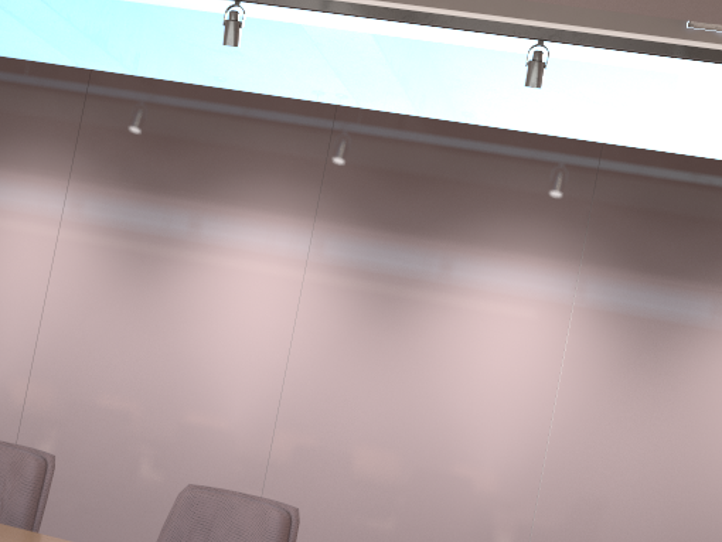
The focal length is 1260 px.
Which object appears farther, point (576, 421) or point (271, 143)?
point (271, 143)

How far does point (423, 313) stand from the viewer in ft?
23.5

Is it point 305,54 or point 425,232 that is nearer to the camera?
point 425,232

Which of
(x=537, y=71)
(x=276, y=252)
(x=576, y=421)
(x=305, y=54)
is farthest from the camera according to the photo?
(x=305, y=54)

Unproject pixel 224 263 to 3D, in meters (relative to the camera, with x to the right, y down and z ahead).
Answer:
(-0.80, -0.04, 7.43)

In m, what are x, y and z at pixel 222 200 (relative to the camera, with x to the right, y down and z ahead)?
(-0.81, -0.41, 7.48)

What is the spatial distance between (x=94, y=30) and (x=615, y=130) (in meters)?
3.35

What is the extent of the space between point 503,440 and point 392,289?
1.07 m

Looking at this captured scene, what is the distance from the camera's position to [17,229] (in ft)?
25.3

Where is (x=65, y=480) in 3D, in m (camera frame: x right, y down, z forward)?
(-1.75, 1.25, 7.43)

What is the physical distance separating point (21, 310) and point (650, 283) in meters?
3.72

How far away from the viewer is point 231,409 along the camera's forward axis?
7296 millimetres

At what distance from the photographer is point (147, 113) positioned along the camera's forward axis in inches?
301

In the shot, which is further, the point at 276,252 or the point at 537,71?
the point at 276,252

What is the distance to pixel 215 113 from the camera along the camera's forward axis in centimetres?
757

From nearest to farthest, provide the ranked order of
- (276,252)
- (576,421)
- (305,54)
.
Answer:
(576,421)
(276,252)
(305,54)

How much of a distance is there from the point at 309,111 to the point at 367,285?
1.09 metres

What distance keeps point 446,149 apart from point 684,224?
4.61 ft

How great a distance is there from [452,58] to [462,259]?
1322 millimetres

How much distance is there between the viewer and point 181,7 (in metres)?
8.07

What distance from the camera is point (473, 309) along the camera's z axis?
7101 mm

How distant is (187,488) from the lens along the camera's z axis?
446 centimetres

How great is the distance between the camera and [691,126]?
7.34 m
